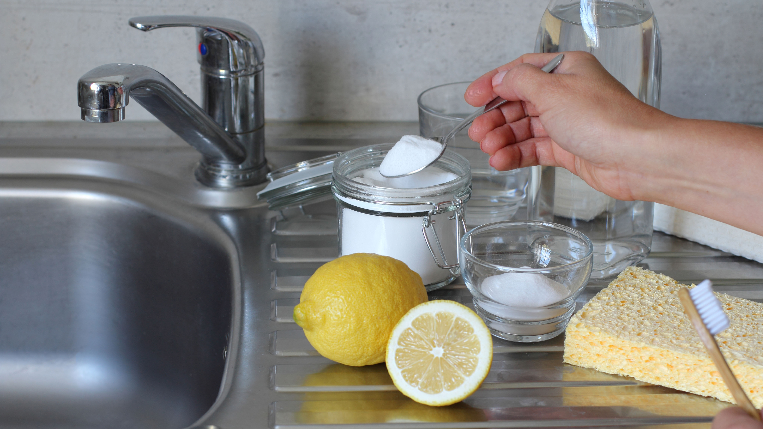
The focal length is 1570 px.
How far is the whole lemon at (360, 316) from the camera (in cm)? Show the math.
Edge pixels: (391, 257), (321, 355)
Physical size parallel to the image plane ~ 7.7 cm
Size in the image = sqrt((391 - 321)**2 + (355 - 257)**2) = 120 px
Distance from the camera = focal length * physical size / size in the image = 1570 * 7.7 / 120 = 100.7 cm
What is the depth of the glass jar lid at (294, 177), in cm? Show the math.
Edge pixels: (257, 198), (341, 153)
Physical size parallel to the image plane ~ 7.2 cm
Size in the image = sqrt((341 - 257)**2 + (198 - 153)**2) = 95 px
Distance from the camera = focal length * physical size / size in the image = 1570 * 7.2 / 95 = 119.0 cm
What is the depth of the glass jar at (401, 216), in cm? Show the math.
Edge pixels: (445, 154), (445, 285)
Physical size parallel to the image plane ~ 9.0 cm
Size in the image = 285 - 154 = 131 px
Distance from the camera = focal length * physical size / size in the image = 1570 * 9.0 / 131 = 107.9 cm
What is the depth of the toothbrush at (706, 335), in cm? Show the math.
Edge pixels: (693, 288), (760, 420)
Physical size parallel to the image plane ~ 8.4 cm
Size in the image = sqrt((760 - 693)**2 + (420 - 288)**2) = 148 px
Distance from the camera = focal length * physical size / size in the image = 1570 * 8.4 / 148 = 89.1 cm
